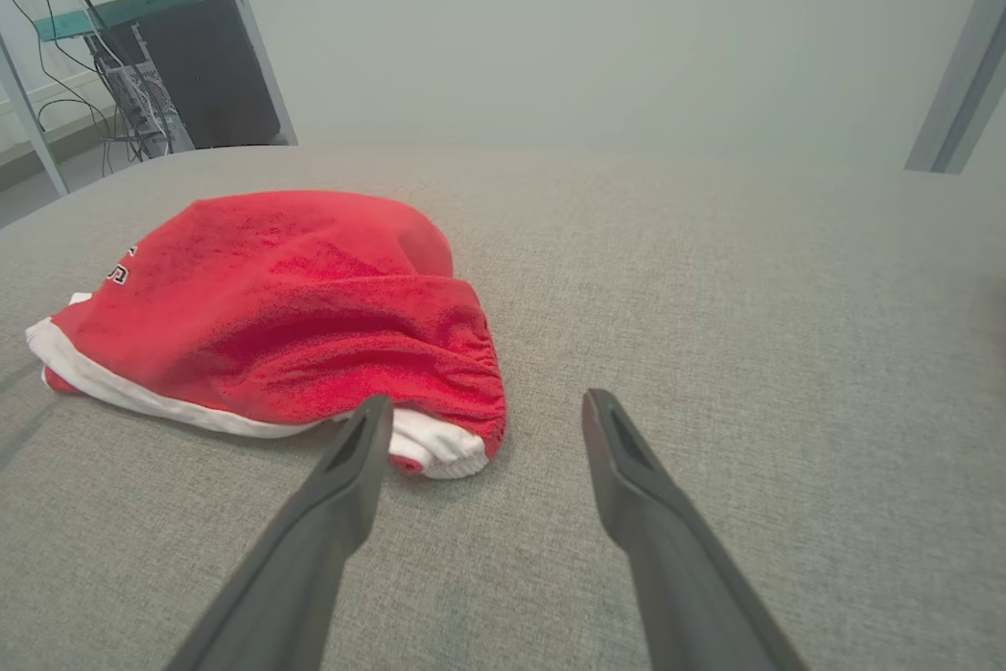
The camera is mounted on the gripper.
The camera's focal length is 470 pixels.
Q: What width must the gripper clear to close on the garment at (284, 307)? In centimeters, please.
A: I'd estimate 9.7 centimeters.
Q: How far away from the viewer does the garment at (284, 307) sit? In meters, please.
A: It's about 0.159 meters away.
